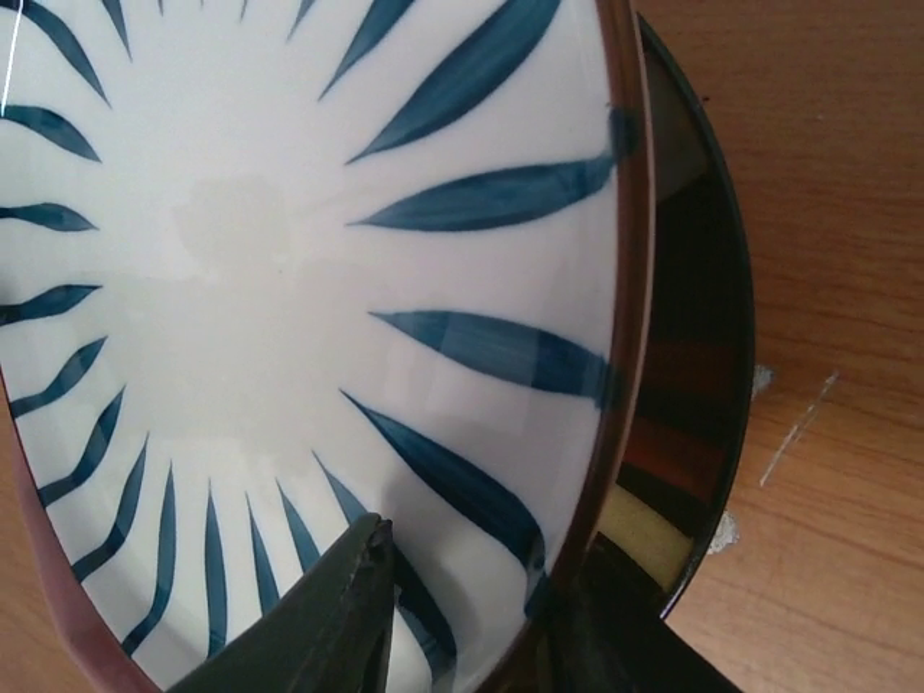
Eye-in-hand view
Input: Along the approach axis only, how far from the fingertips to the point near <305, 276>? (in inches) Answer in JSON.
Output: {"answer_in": 1.3}
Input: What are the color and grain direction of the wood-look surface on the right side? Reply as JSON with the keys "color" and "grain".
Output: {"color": "brown", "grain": "roughly horizontal"}
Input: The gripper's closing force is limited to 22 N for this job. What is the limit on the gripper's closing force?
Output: 22 N
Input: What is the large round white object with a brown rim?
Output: A plate
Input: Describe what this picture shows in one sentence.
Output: A white plate with blue leaf-like strokes and a brown rim is seen close up above another dark-edged round item on a wooden surface, with dark gripper fingers at the bottom.
